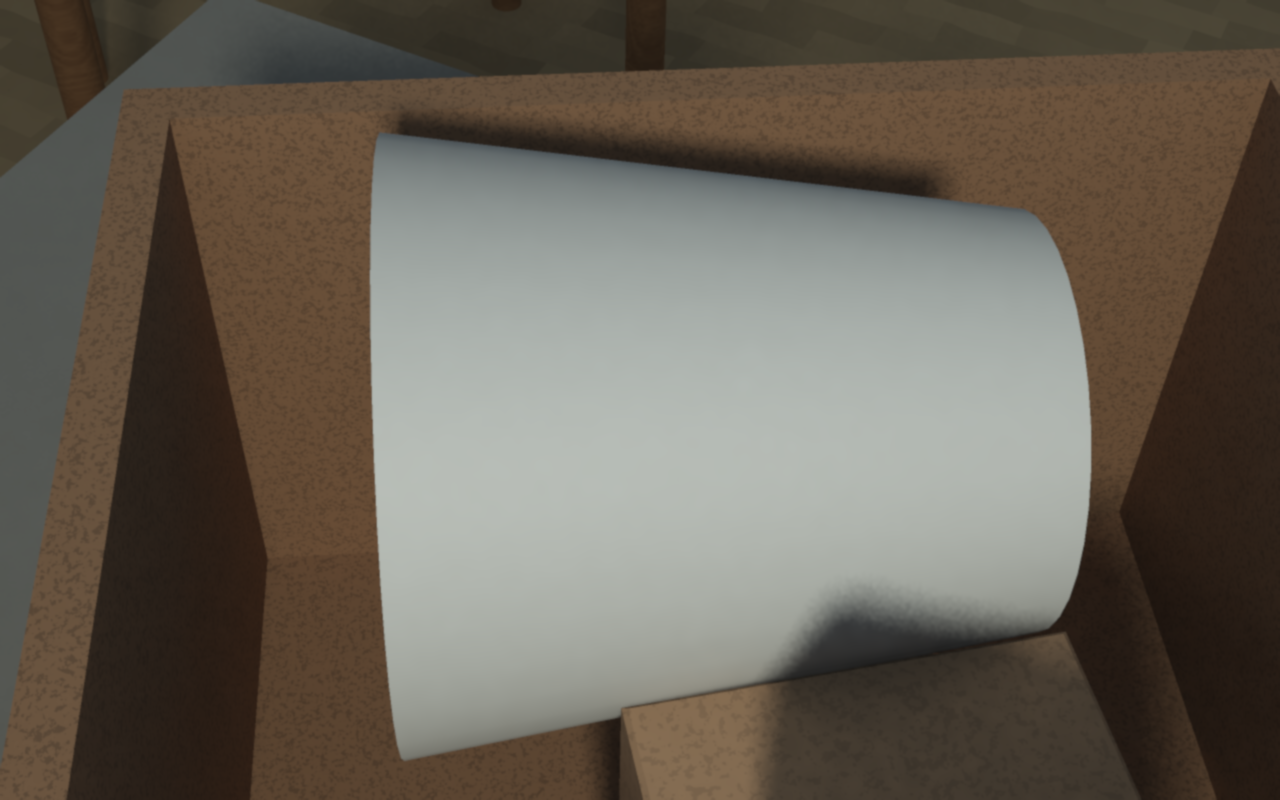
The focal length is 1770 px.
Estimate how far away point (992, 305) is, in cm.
23.1
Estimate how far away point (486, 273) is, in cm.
21.8
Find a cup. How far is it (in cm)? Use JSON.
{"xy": [702, 433], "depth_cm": 21.8}
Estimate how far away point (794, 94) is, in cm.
29.4
